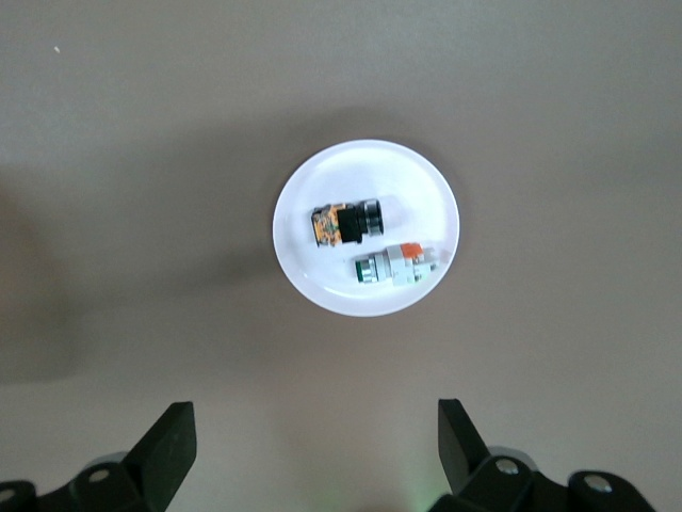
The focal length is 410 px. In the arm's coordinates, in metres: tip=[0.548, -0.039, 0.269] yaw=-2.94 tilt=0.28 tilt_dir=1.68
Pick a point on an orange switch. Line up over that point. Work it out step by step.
Orange switch: pixel (347, 222)
Spot straight below the gripper: (335, 219)
Gap right in the picture ≈ 0.012 m
Gap up in the picture ≈ -0.002 m
Picture right, in the arm's axes = (cos(yaw), sin(yaw)) = (cos(-2.94), sin(-2.94)) = (-0.980, -0.200)
Picture up, in the arm's axes = (-sin(yaw), cos(yaw)) = (0.200, -0.980)
Move = gap right × picture right + gap up × picture up = 0.012 × (-0.980, -0.200) + (-0.002) × (0.200, -0.980) = (-0.012, 0.000) m
Target = tip + move = (0.548, -0.039) + (-0.012, 0.000) = (0.536, -0.039) m
Length of the move = √((-0.012)² + 0.000²) = 0.012 m
Lined up before the move (within 0.02 m)? 0.012 < 0.02, so yes
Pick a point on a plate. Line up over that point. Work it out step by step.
Plate: pixel (416, 193)
Spot straight below the gripper: (335, 219)
Gap right in the picture ≈ 0.079 m
Gap up in the picture ≈ 0.018 m
Picture right, in the arm's axes = (cos(yaw), sin(yaw)) = (cos(-2.94), sin(-2.94)) = (-0.980, -0.200)
Picture up, in the arm's axes = (-sin(yaw), cos(yaw)) = (0.200, -0.980)
Move = gap right × picture right + gap up × picture up = 0.079 × (-0.980, -0.200) + 0.018 × (0.200, -0.980) = (-0.074, -0.033) m
Target = tip + move = (0.548, -0.039) + (-0.074, -0.033) = (0.474, -0.072) m
Length of the move = √((-0.074)² + (-0.033)²) = 0.081 m
Lined up before the move (within 0.02 m)? 0.081 ≥ 0.02, so no
